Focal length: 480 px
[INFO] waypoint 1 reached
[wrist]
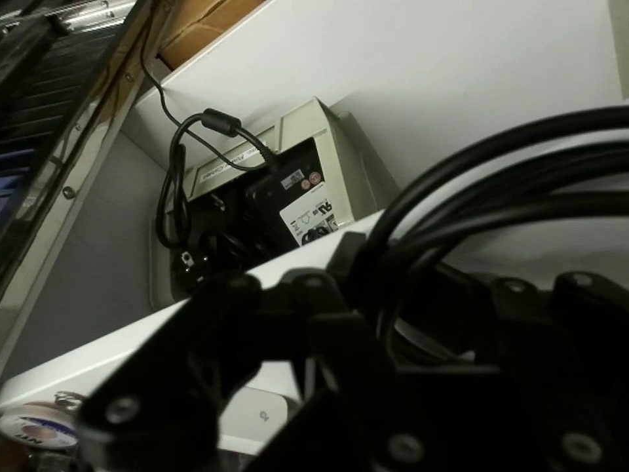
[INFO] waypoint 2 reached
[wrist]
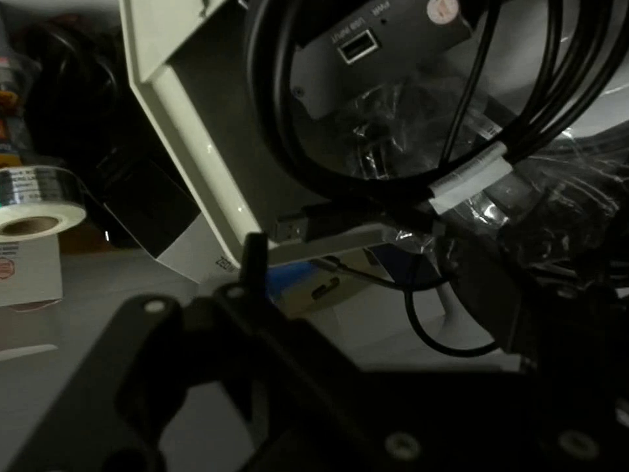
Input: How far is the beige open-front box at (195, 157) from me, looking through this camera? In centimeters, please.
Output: 20.8 centimeters.
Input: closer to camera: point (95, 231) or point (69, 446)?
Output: Point (69, 446).
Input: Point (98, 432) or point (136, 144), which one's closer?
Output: Point (98, 432).
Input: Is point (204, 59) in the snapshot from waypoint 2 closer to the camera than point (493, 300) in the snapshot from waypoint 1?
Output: No.
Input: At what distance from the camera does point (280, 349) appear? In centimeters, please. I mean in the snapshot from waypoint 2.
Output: 9.1 centimeters.
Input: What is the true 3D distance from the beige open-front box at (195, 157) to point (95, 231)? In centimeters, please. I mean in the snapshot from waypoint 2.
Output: 20.5 centimeters.
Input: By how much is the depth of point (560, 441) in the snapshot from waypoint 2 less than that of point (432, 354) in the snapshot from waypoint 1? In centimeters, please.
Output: 9.0 centimeters.
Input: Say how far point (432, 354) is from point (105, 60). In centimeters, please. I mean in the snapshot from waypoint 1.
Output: 46.1 centimeters.
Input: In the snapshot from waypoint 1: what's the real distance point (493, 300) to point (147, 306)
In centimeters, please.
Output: 39.2 centimeters.
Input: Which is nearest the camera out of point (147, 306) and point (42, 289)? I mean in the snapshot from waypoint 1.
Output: Point (42, 289).
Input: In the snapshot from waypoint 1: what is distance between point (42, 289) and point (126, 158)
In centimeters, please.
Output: 19.7 centimeters.
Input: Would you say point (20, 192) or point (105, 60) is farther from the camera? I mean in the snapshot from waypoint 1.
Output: Point (105, 60).
